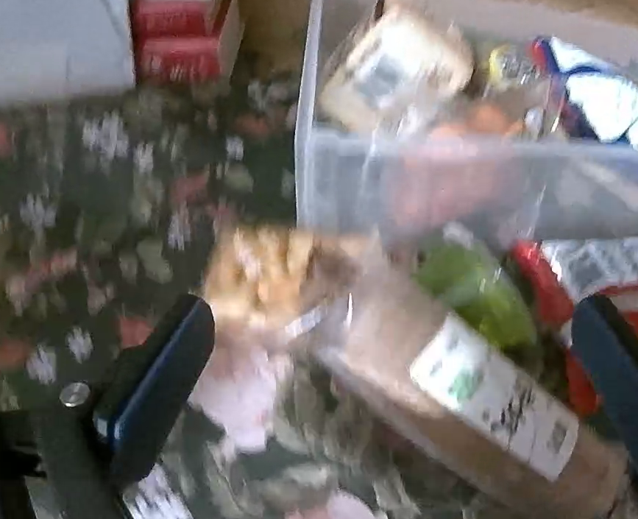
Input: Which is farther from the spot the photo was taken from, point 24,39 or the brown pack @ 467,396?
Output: point 24,39
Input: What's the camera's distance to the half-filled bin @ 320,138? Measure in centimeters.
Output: approximately 14.9 centimetres
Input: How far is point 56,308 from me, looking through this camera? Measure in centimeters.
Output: approximately 18.5 centimetres
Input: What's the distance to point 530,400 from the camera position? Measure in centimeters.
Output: approximately 12.2 centimetres
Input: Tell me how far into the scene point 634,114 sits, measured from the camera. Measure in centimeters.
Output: approximately 18.6 centimetres
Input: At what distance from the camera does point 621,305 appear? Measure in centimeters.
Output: approximately 15.7 centimetres
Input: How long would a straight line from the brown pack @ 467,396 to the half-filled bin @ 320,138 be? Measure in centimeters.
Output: approximately 9.4 centimetres
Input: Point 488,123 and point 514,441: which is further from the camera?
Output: point 488,123
